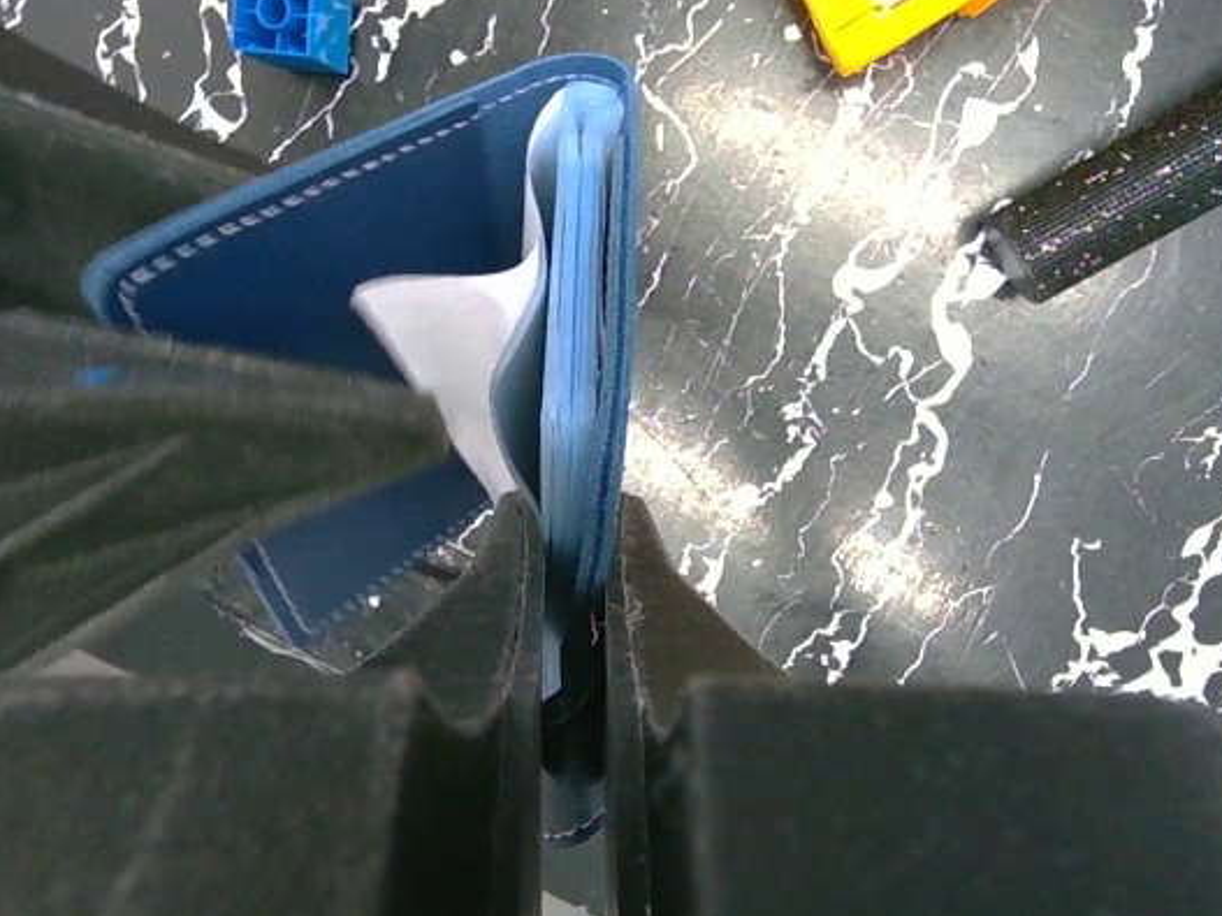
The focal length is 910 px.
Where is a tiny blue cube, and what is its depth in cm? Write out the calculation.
Pixel: (288, 12)
Edges: (229, 15), (350, 21)
Apparent span = √((350 − 229)² + (21 − 15)²) = 121 px
Actual span ≈ 4.6 cm
Depth = focal length × actual span ÷ apparent span = 910 × 4.6 ÷ 121 = 34.6 cm
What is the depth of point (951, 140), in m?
0.36
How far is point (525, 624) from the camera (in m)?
0.09
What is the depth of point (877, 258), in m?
0.37
